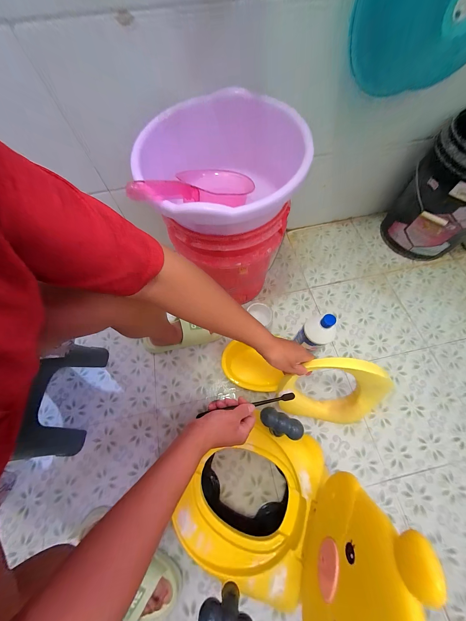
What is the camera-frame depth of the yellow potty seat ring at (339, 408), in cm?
46.0
